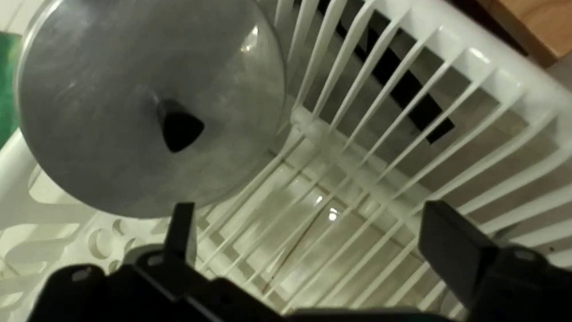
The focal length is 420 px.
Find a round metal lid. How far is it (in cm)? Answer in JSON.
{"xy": [151, 72], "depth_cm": 22.8}
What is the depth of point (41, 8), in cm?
20.1
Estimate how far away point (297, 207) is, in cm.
30.9
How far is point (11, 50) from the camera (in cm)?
39.6
